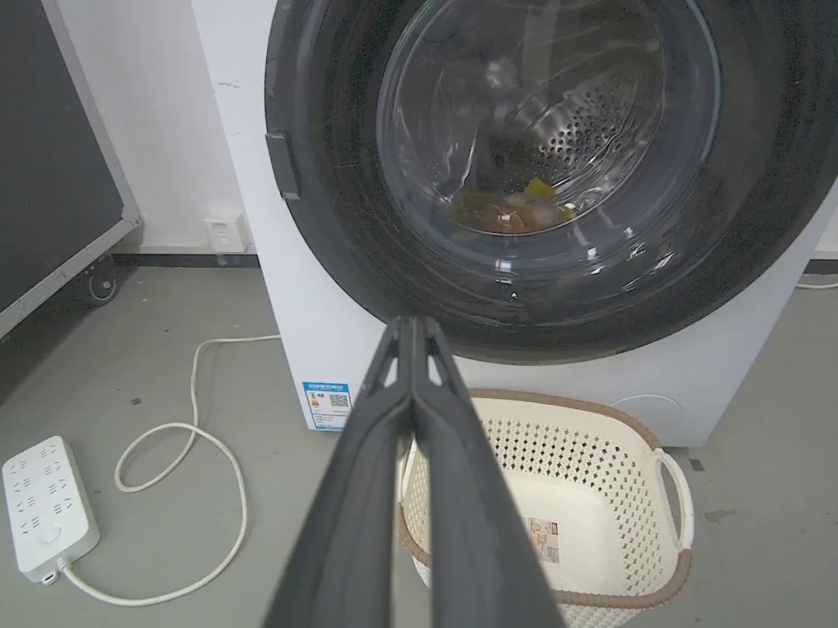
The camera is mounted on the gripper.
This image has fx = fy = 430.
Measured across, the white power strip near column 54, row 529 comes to 0.110 m.
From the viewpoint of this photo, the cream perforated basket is 0.592 m away.
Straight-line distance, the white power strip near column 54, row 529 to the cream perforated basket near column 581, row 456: 0.751 m.
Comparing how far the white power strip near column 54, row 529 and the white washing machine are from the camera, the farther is the white power strip.
